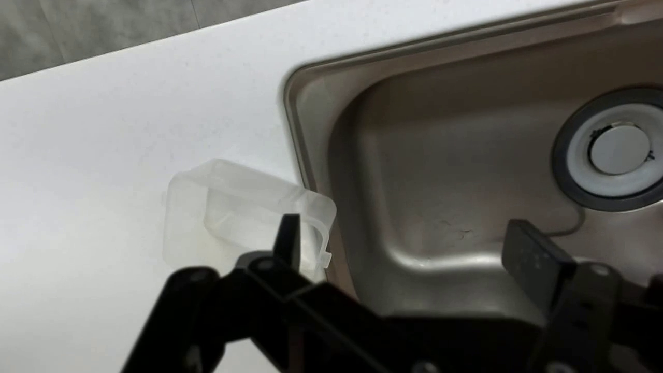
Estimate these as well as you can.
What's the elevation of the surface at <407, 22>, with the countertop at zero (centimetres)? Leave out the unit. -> 0.0
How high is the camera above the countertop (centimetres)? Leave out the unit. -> 39.3
